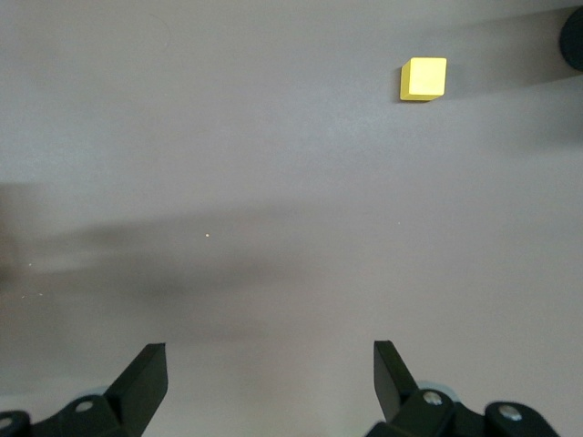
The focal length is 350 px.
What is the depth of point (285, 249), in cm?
58.2
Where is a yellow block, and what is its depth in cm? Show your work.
Pixel: (422, 73)
Opposite edges: (401, 79), (444, 79)
Span in pixels = 444 - 401 = 43 px
True span ~ 6.0 cm
Distance from the camera = focal length * true span / span in pixels = 350 * 6.0 / 43 = 48.8 cm
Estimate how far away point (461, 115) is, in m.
0.54
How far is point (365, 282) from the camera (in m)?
0.59
